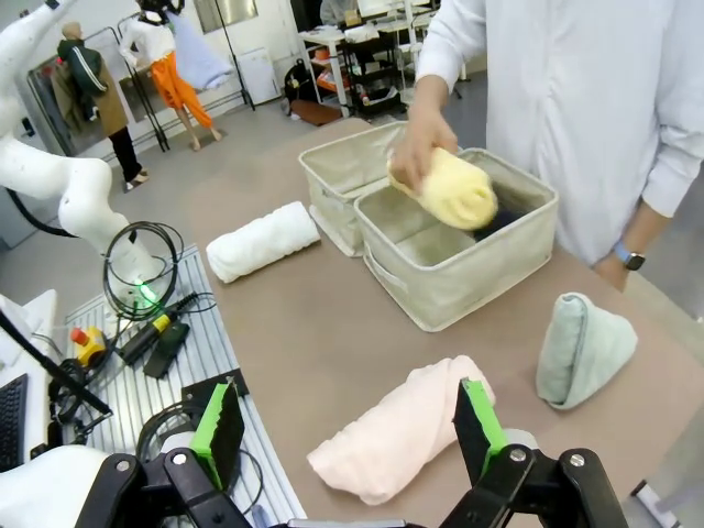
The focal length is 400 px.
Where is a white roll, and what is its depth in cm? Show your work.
Position in the image: (287, 230)
Edge pixels: (211, 267), (311, 218)
Size in the image = √((311 - 211)² + (267 - 218)²) = 111 px
Real size ≈ 21.1 cm
Distance from the camera = focal length × real size / size in the image = 400 × 21.1 / 111 = 76.0 cm
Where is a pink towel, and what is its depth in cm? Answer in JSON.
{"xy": [372, 459], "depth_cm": 40.3}
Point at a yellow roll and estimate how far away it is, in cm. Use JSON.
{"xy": [458, 195], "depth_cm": 51.4}
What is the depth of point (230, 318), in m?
0.70
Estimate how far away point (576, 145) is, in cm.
57.3
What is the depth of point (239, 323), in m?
0.68
